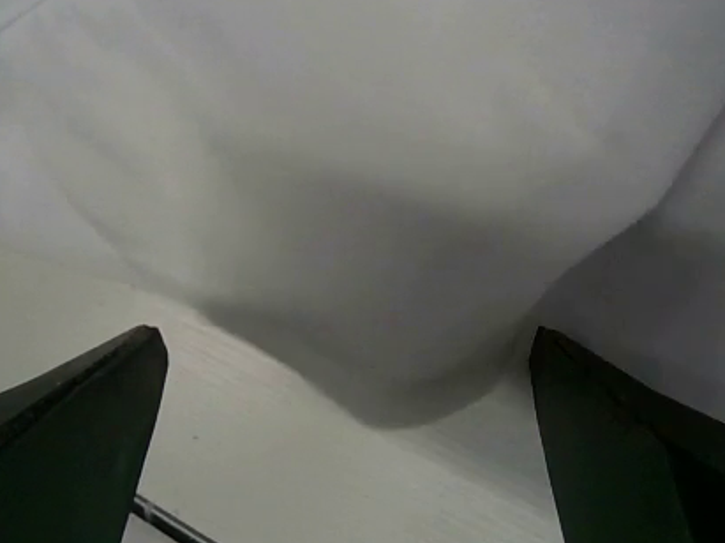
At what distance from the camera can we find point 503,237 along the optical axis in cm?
15.2

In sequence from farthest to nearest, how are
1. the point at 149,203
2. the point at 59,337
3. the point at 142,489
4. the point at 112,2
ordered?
the point at 142,489
the point at 59,337
the point at 149,203
the point at 112,2

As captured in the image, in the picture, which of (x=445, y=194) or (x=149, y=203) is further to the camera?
(x=149, y=203)

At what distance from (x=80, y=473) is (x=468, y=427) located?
0.357 ft

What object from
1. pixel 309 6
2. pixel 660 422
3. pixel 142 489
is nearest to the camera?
pixel 660 422

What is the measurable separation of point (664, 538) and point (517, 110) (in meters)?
0.083

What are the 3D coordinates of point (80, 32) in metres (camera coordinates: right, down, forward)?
(-0.077, -0.065, 0.188)

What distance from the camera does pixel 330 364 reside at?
204mm

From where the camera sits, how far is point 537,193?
0.467 ft

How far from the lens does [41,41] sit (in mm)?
198

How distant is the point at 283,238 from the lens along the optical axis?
188mm

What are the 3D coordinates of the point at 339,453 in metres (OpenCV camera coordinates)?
(-0.007, 0.059, 0.226)

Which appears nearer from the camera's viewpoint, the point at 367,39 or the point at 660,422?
the point at 660,422

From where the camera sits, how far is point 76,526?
107 mm

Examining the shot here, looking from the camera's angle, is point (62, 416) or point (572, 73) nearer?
point (62, 416)

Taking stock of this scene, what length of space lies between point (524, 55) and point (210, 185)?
0.098m

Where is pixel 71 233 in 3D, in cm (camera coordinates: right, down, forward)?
(-10.1, -1.3, 24.1)

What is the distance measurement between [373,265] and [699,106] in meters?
0.085

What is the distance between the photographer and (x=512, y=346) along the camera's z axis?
0.545ft

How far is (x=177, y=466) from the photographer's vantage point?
0.951 feet

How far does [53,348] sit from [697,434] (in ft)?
0.882

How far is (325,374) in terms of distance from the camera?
20.8 centimetres

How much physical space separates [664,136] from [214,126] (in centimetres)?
11.0
